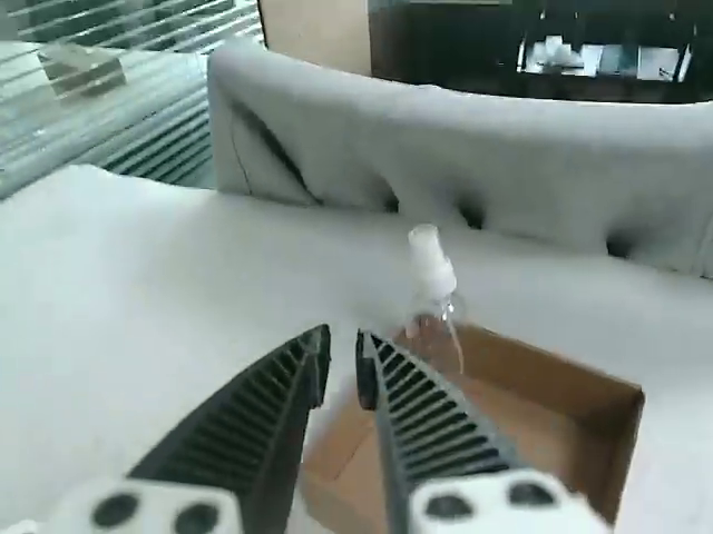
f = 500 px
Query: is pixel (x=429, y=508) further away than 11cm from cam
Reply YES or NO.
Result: NO.
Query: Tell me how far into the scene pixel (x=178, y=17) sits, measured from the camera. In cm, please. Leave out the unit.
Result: 92.4
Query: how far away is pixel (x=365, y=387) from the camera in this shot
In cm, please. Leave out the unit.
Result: 12.4
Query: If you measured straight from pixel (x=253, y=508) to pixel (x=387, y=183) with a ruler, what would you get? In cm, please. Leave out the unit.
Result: 43.9
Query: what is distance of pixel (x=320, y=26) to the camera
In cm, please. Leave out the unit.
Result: 116.6
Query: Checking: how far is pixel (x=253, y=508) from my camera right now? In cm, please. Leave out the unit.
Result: 7.9
